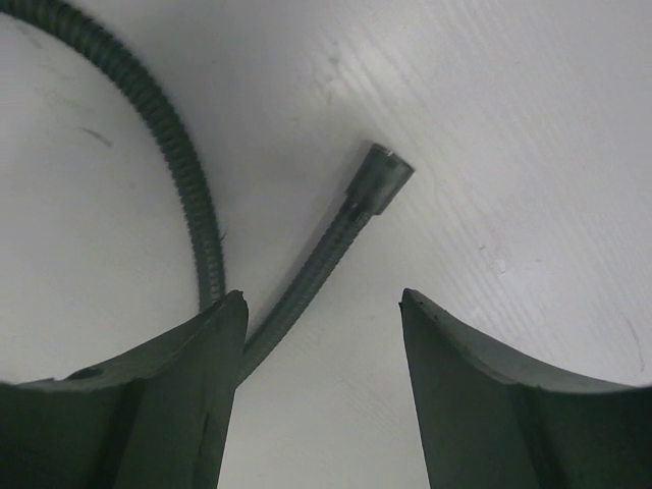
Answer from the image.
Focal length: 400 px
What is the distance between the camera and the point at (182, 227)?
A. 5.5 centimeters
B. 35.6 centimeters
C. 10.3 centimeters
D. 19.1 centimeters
D. 19.1 centimeters
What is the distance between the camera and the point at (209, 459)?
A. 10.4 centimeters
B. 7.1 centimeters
A. 10.4 centimeters
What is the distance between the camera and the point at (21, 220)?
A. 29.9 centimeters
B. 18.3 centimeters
B. 18.3 centimeters
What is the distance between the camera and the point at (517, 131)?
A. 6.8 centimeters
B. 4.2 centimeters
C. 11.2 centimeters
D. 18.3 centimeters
D. 18.3 centimeters
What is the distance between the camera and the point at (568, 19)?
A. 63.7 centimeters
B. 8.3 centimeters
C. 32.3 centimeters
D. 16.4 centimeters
D. 16.4 centimeters
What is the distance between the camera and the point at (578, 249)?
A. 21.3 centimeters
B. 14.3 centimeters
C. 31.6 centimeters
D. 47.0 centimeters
A. 21.3 centimeters
